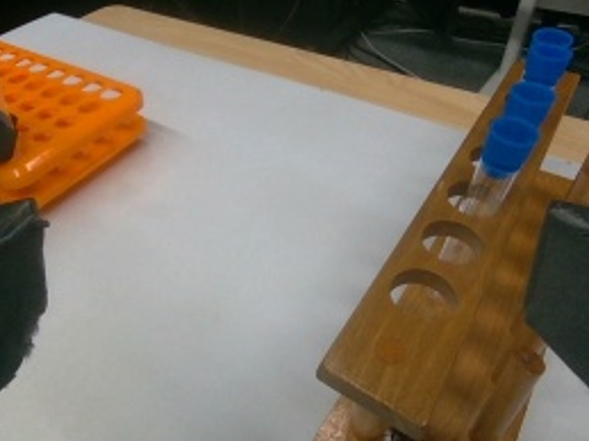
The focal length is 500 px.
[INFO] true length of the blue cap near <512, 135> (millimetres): 22
